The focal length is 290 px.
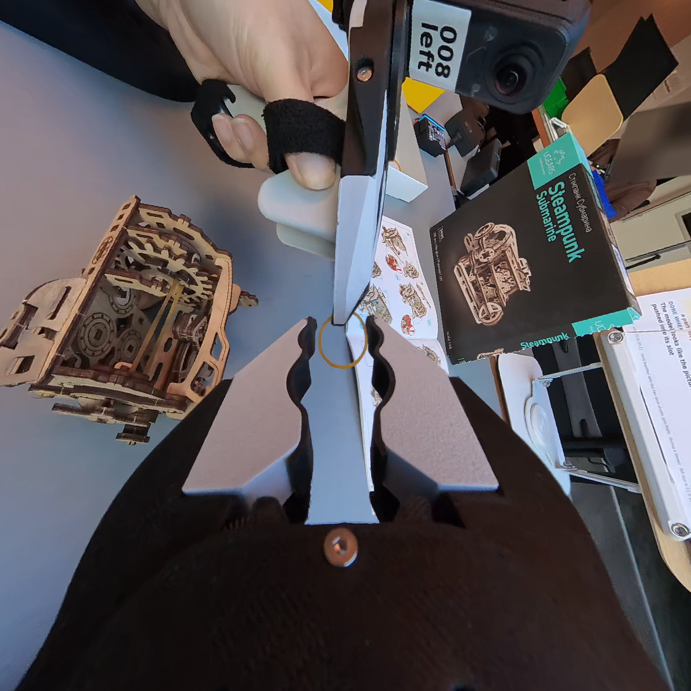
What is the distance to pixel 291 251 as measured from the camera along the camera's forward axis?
252 millimetres

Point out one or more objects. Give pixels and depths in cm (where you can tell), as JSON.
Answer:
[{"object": "black kit box", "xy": [531, 261], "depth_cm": 29.3}, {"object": "half-built wooden gear model", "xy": [123, 317], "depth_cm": 13.4}, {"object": "thin yellow rubber band", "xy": [342, 349]}, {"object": "white box", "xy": [403, 179], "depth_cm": 34.7}]

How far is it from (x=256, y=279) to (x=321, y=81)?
12.6 centimetres

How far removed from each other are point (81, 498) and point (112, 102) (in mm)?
240

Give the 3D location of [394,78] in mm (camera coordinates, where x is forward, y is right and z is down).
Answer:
(135, 23, -124)

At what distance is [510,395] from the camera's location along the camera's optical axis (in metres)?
0.430

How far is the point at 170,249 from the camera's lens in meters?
0.124

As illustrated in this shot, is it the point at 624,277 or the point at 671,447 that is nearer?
the point at 624,277

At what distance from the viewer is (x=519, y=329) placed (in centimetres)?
29.3

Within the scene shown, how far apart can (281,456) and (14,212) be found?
19.6 cm

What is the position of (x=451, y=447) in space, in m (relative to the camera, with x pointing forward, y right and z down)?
(0.072, 0.026, 0.025)

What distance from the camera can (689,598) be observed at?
11.734 ft

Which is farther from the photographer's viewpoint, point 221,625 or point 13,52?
point 13,52

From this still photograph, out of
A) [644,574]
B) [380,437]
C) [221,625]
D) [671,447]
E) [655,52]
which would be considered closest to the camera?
[221,625]

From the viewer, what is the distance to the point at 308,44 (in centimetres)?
13.6

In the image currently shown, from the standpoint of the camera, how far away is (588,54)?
7.691 feet

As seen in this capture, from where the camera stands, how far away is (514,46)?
139 millimetres

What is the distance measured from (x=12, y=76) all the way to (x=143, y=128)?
6.0 centimetres
